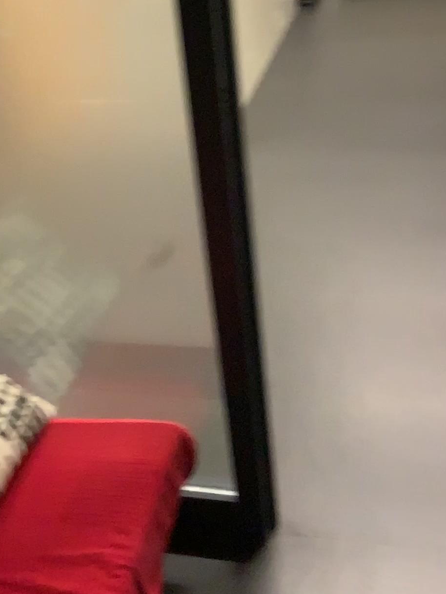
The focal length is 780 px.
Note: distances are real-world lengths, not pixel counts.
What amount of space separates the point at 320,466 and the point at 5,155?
110cm

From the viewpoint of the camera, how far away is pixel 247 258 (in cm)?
148

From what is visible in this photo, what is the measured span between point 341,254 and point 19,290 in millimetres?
1451

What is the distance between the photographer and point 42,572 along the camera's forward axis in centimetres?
136

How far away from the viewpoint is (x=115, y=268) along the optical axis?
1.66 meters

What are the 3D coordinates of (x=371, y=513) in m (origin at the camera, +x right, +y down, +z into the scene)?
(0.34, 0.50, 1.88)

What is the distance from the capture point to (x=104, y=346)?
187 centimetres

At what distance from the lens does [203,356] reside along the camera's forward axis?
5.94 feet

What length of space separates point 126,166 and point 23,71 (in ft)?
0.84

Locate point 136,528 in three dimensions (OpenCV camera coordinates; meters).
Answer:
(-0.15, 0.41, 1.43)

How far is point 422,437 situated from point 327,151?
1948mm

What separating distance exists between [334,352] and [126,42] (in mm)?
1342

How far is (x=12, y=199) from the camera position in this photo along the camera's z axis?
5.19 ft

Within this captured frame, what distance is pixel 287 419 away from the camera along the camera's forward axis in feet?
7.03

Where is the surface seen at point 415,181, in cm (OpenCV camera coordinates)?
(82, -50, 336)

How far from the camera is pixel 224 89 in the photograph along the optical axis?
4.22 ft

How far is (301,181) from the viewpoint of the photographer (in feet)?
11.4
